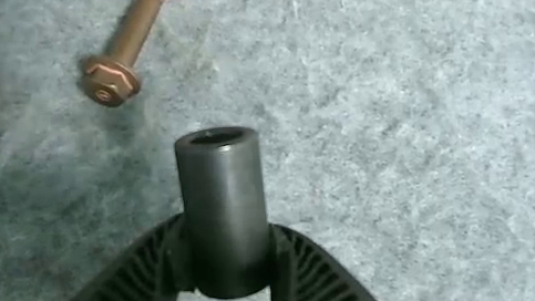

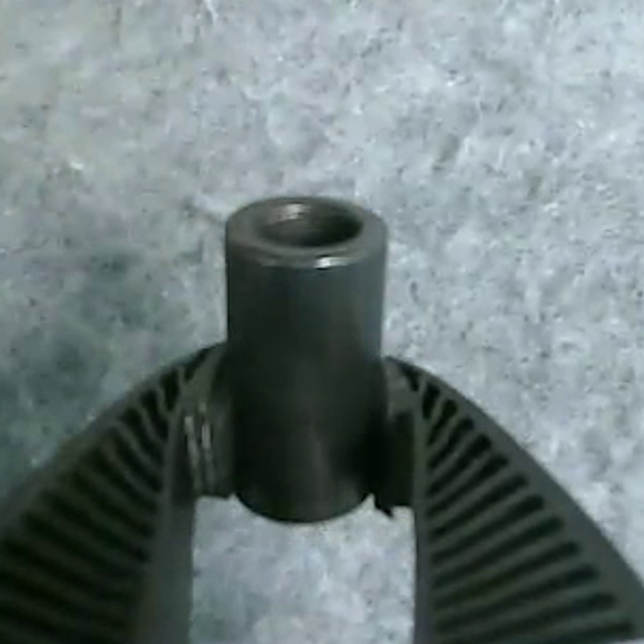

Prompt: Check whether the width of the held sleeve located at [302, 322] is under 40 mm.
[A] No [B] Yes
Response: [B] Yes

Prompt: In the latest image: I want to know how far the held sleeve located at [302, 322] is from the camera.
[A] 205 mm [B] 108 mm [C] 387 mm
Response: [B] 108 mm

